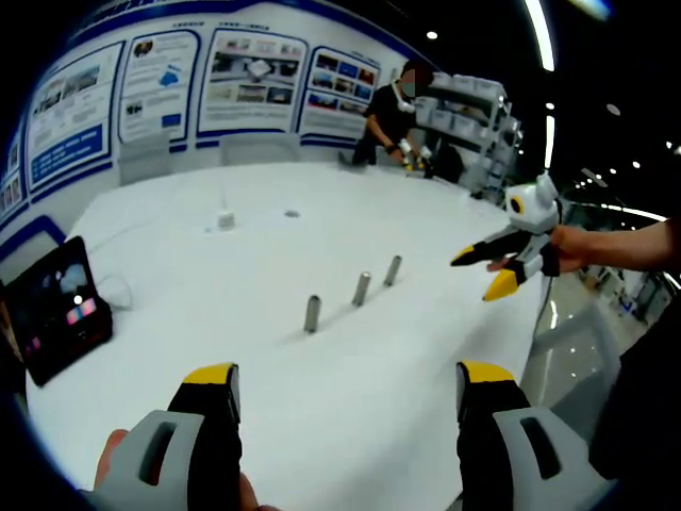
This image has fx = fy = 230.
Q1. How far apart, point to point, are point 479,192 and point 392,182? [centimetres] Leave out the unit.
A1. 82.4

Q2. How far apart, point to point, are point 510,366 and point 339,275? [centimetres] Leave out the unit.
A2. 33.4

Q3. How far apart, point to point, are point 205,151 and point 510,138? [centimetres] Leave out the unit.
A3. 378.3

Q4. Camera-to-point 407,382 range? [centimetres] Leave out the unit.
A4. 23.4

Q5. Depth to point 510,366, please. [centimetres] Leave out the unit.
A5. 26.1

Q6. What is the distance between the camera and point 205,151? [centimetres] Leave out the unit.
A6. 154.9

Q7. What's the depth to point 510,138? [centimetres] Leave out the unit.
A7. 225.2

Q8. Can you tell how far point 479,192 is from the camera? [centimetres] Leave out the unit.
A8. 138.9

